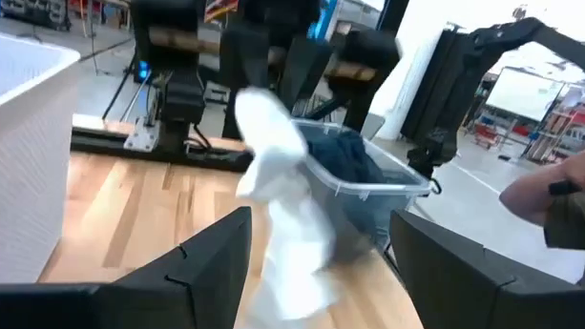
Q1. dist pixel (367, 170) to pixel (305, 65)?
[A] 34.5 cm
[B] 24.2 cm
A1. [B] 24.2 cm

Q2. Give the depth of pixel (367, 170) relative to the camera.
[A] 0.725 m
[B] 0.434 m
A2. [B] 0.434 m

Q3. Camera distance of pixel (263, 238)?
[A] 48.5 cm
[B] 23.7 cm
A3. [A] 48.5 cm

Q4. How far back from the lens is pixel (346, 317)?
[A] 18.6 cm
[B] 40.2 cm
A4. [B] 40.2 cm

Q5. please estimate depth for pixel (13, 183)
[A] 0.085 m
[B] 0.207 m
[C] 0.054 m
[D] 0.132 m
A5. [B] 0.207 m

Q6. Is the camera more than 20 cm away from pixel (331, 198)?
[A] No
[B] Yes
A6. [B] Yes

